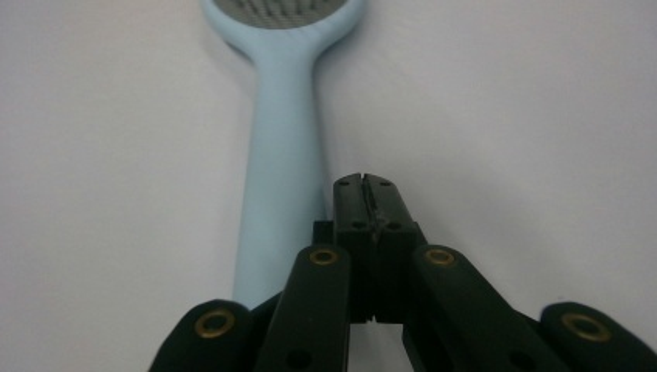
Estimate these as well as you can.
[request] the depth at the spot at pixel (425, 76)? (in inches) Digits only.
[reply] 5.8
[request] Say the depth of the spot at pixel (149, 287). (in inches) Digits only.
[reply] 4.3
[request] Is the distance from the camera to the spot at pixel (53, 56) greater than the distance to the spot at pixel (631, 265)? (Y/N)
[reply] Y.
